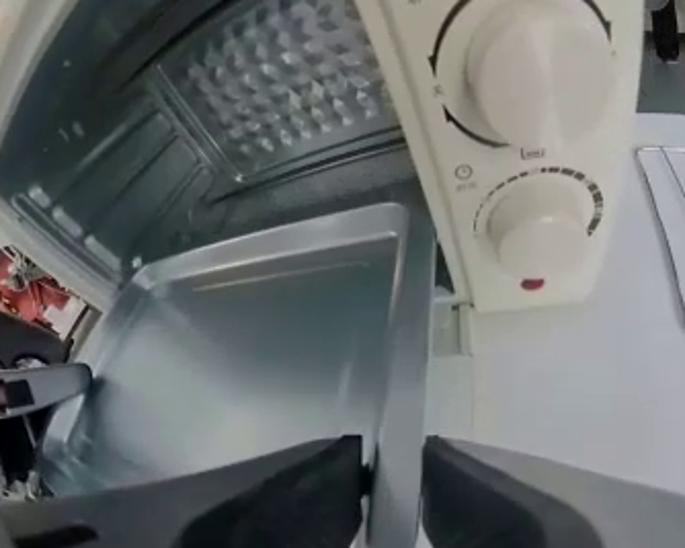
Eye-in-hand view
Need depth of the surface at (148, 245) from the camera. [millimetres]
321 millimetres or so.

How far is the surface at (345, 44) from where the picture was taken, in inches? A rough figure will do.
11 inches from the camera.

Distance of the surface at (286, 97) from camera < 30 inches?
yes

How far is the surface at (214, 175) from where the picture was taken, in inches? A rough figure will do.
It's roughly 16 inches from the lens.

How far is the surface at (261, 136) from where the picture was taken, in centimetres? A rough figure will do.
It's roughly 38 centimetres from the lens.

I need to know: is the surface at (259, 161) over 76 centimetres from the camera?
no

